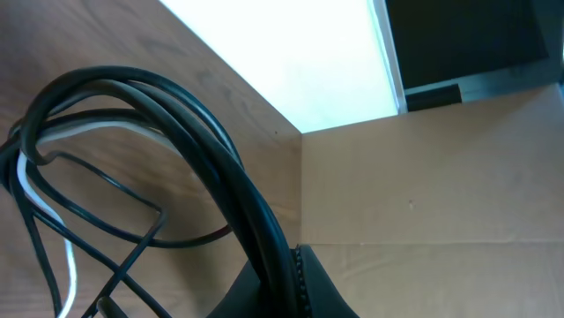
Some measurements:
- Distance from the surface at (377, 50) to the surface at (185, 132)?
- 690 mm
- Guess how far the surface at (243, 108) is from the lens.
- 759 mm
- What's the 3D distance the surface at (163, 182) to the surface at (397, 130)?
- 753 mm
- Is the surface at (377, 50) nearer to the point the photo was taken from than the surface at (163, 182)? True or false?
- false
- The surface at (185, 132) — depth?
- 85 mm
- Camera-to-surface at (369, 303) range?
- 834 mm
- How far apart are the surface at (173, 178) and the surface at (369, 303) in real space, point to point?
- 674 mm
